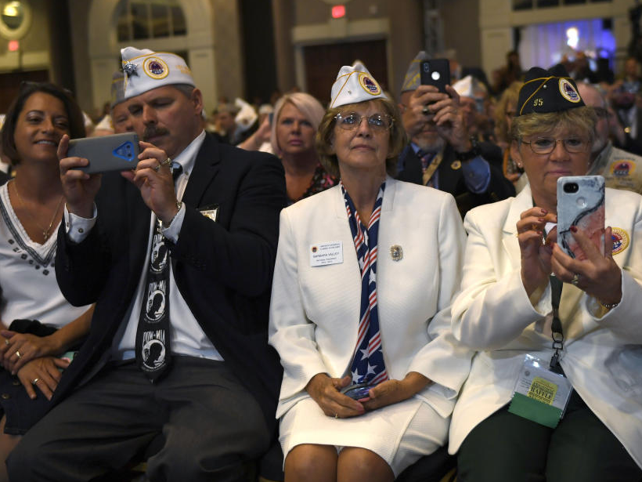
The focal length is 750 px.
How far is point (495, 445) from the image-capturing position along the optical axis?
7.08 feet

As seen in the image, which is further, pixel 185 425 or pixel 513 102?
pixel 513 102

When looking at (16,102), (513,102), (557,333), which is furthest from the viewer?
(513,102)

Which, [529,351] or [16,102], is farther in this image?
[16,102]

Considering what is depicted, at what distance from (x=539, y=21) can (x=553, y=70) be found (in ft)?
52.2

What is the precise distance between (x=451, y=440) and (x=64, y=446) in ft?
4.23

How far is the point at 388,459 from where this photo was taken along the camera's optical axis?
223 centimetres

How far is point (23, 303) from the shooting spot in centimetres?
315

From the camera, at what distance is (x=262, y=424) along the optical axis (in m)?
2.55

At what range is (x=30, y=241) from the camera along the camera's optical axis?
3121 mm

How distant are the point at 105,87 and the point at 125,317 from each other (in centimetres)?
1671

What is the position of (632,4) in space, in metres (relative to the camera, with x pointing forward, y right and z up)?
(16.30, 6.76, 5.14)

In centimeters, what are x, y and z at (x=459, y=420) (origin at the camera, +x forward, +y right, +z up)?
(233, 43, -56)

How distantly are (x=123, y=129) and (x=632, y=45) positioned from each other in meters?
11.7

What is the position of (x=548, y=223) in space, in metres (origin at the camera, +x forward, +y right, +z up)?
(2.03, 0.62, 0.05)

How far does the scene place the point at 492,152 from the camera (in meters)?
3.97

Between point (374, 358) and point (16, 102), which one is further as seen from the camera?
point (16, 102)

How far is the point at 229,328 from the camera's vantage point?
270cm

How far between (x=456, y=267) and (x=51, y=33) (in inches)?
699

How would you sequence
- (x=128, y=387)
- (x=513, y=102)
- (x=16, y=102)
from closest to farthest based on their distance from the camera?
(x=128, y=387) < (x=16, y=102) < (x=513, y=102)

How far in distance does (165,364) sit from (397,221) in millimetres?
986

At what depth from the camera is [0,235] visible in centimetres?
310

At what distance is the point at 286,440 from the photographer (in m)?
2.39
